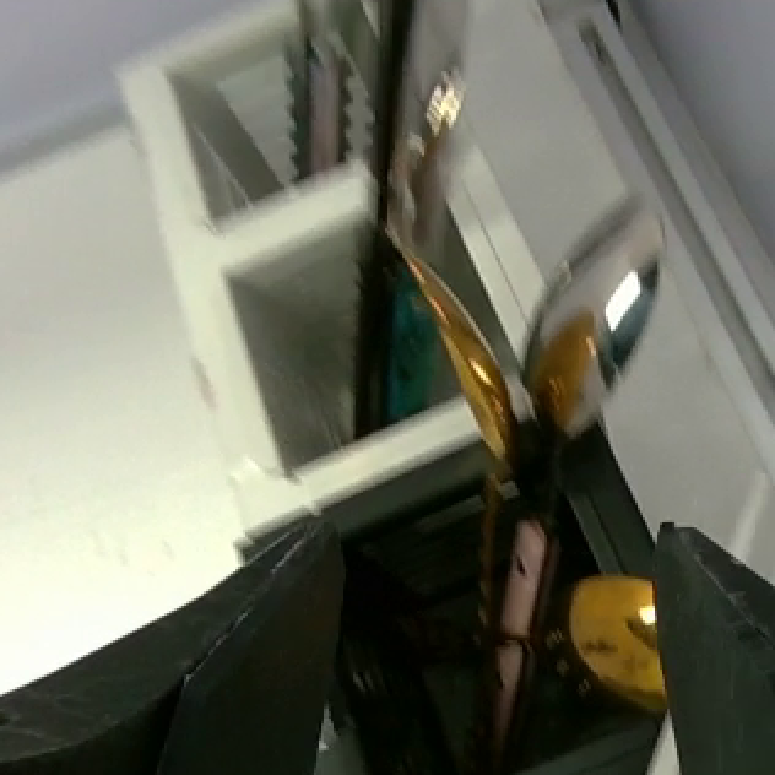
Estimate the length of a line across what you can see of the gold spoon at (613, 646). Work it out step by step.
Actual size ≈ 3.1 cm
Edges: (605, 574), (619, 698)
Apparent size = sqrt((619 - 605)^2 + (698 - 574)^2) = 125 px
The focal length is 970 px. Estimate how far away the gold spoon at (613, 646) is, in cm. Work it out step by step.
Depth = focal length * actual size / apparent size = 970 * 3.1 / 125 = 24.1 cm
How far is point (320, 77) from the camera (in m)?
0.346
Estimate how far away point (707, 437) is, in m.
0.401
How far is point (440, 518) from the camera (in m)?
0.276
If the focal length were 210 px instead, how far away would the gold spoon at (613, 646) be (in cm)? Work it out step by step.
Depth = focal length * actual size / apparent size = 210 * 3.1 / 125 = 5.2 cm
